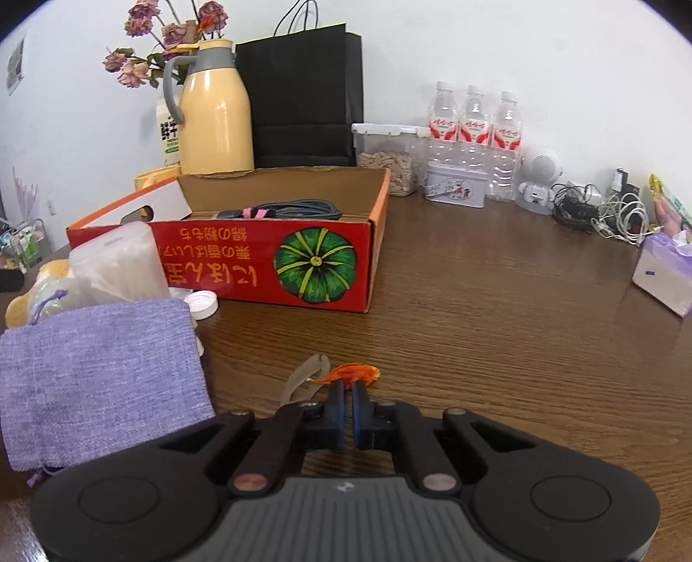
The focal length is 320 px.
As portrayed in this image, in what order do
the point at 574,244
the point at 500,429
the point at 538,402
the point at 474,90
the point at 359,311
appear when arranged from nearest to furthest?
the point at 500,429 < the point at 538,402 < the point at 359,311 < the point at 574,244 < the point at 474,90

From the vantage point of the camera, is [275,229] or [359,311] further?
[359,311]

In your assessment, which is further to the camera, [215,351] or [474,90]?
[474,90]

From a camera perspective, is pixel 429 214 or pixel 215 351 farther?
pixel 429 214

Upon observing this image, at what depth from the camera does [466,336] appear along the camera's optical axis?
0.217 meters

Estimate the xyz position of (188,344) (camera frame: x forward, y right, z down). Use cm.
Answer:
(17.7, -9.5, 2.0)

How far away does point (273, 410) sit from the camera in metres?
0.166

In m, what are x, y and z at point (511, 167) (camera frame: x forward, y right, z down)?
(0.506, 0.311, -0.272)

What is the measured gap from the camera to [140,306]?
17.6 centimetres

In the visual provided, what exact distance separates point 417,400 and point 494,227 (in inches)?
13.62

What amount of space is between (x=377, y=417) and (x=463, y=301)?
185mm

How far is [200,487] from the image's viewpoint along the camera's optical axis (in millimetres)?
51

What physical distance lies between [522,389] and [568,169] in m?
0.587

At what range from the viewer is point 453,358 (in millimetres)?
200

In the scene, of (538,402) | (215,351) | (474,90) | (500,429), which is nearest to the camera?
(500,429)

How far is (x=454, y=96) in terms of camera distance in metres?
0.496

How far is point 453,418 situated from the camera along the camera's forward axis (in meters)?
0.084

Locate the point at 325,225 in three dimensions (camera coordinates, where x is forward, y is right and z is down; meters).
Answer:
(0.200, -0.014, -0.055)

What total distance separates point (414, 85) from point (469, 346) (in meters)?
0.565

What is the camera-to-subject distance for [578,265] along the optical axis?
328 millimetres

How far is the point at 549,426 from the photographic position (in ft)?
0.492

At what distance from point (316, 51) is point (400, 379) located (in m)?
0.567

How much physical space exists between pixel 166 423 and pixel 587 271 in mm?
443
